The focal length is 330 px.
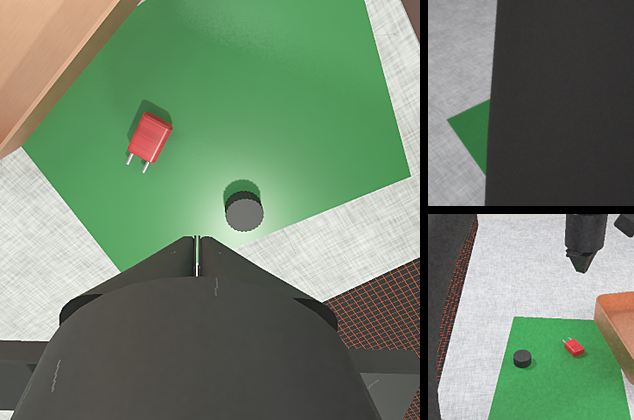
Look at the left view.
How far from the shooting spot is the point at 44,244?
414mm

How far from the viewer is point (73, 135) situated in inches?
13.65

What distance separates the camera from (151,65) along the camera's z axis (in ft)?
1.036

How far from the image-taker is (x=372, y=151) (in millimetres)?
359

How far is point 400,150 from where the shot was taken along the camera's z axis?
358mm

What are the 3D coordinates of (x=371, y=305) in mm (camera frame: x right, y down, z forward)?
(643, 384, 1378)

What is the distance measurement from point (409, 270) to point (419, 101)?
3.760 feet

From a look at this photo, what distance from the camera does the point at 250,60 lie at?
0.315 meters

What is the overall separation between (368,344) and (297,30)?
1.519 m

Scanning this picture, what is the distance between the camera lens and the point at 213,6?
0.964 feet

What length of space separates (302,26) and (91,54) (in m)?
0.191

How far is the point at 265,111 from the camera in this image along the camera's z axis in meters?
0.338

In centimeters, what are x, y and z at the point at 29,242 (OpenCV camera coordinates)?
(-23.4, 4.1, 41.2)

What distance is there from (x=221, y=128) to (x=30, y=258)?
0.992 feet

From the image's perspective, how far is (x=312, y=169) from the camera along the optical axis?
0.368 m

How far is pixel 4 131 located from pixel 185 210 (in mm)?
216

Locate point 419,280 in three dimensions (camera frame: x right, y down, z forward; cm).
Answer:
(79.0, 26.7, 131.6)
